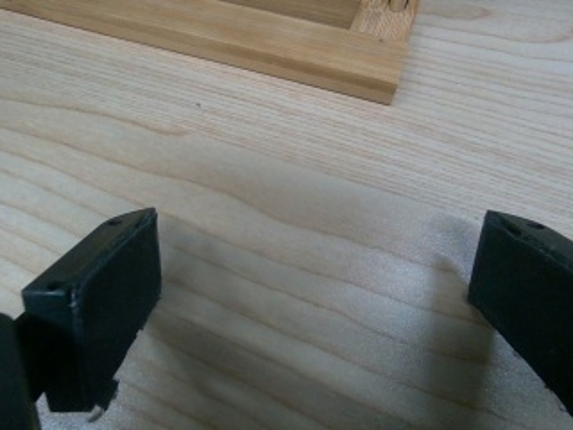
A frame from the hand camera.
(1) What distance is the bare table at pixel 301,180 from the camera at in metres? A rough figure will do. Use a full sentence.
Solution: The picture puts the bare table at pixel 301,180 at a depth of 0.12 m.
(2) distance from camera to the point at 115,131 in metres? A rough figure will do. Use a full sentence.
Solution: Along the camera's viewing axis, the point at 115,131 is 0.12 m out.
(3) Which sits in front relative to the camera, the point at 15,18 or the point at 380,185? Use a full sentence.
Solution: Comparing the point at 15,18 and the point at 380,185, the smaller distance from the camera belongs to the point at 380,185.
